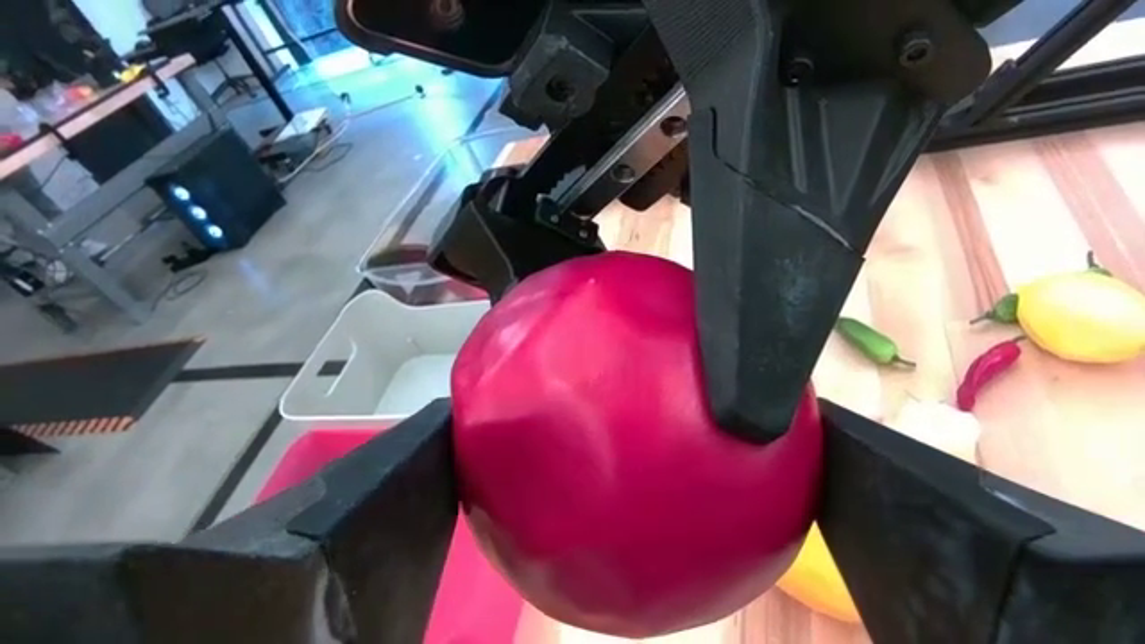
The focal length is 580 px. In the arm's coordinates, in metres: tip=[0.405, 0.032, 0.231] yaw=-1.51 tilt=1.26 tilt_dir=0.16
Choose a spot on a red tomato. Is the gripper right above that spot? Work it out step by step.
Red tomato: pixel (637, 512)
Going straight down, the gripper lands at: (631, 429)
Gap right in the picture ~ 0.001 m
Gap up in the picture ~ -0.026 m
Picture right, in the arm's axes = (cos(yaw), sin(yaw)) = (cos(-1.51), sin(-1.51)) = (0.061, -0.998)
Picture up, in the arm's axes = (-sin(yaw), cos(yaw)) = (0.998, 0.061)
Move = gap right * picture right + gap up * picture up = 0.001 * (0.061, -0.998) + (-0.026) * (0.998, 0.061) = (-0.026, -0.003) m
Goal = tip + move = (0.405, 0.032) + (-0.026, -0.003) = (0.379, 0.029) m
Length of the move = sqrt((-0.026)**2 + (-0.003)**2) = 0.026 m
Lined up (within 0.02 m)? 0.026 >= 0.02, so no
